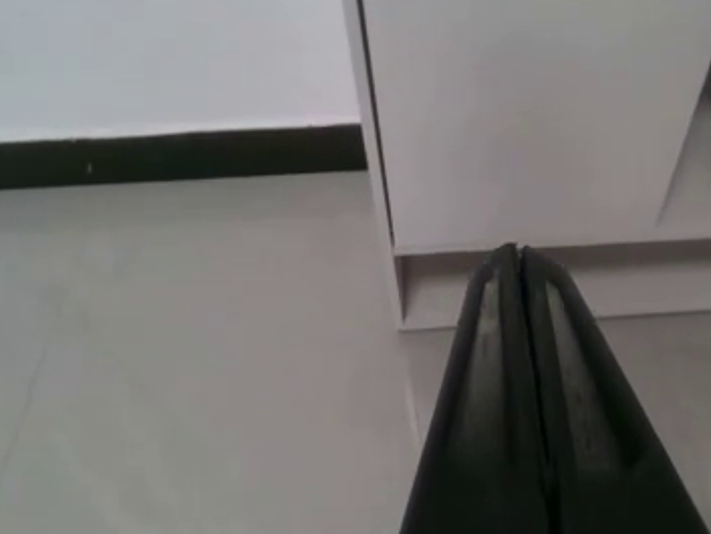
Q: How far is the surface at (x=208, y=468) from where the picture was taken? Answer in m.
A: 0.709 m
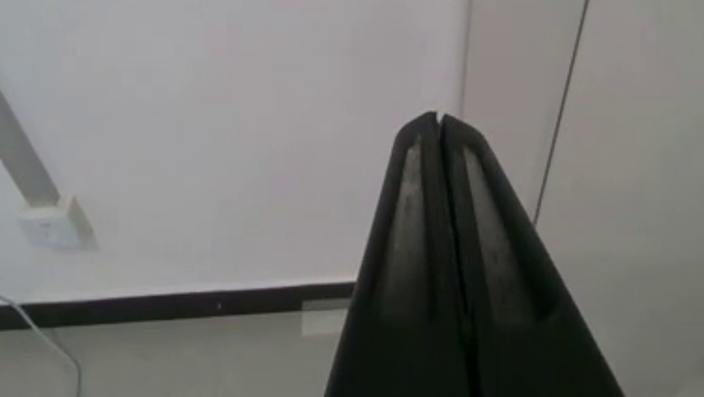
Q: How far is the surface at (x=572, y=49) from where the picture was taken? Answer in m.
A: 0.401 m
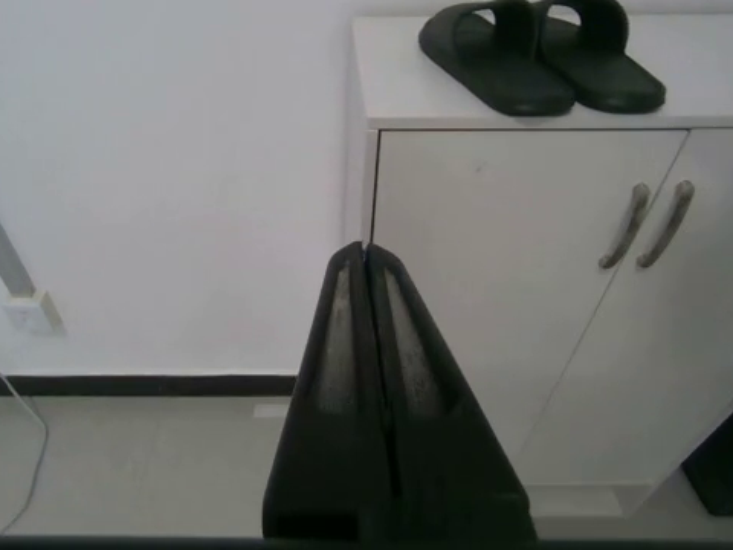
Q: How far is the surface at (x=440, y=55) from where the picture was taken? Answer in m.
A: 0.492 m
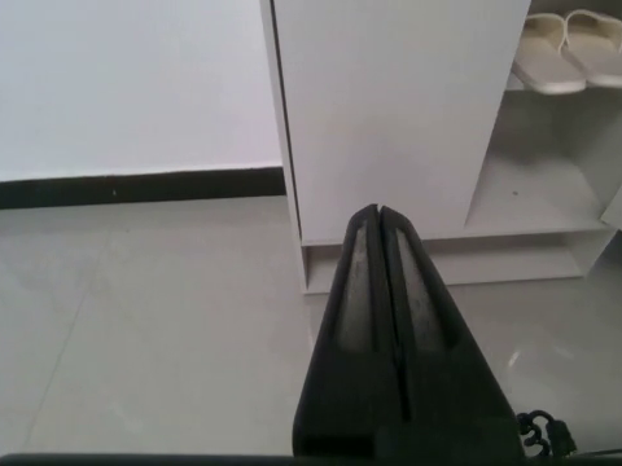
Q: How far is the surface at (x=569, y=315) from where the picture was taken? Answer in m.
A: 0.735 m
